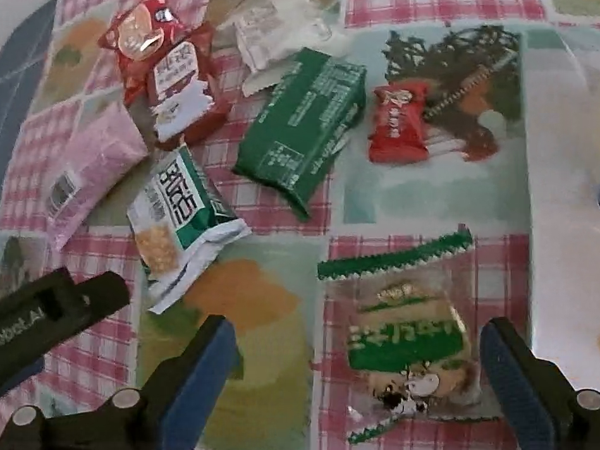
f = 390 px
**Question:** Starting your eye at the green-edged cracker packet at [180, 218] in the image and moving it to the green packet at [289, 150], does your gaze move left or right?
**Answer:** right

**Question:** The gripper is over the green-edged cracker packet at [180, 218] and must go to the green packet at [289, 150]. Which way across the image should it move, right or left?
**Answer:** right

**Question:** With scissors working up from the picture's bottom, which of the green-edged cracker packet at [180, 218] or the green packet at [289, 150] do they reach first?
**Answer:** the green-edged cracker packet

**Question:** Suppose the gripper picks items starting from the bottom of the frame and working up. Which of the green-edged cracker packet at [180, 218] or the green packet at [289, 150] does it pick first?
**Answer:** the green-edged cracker packet

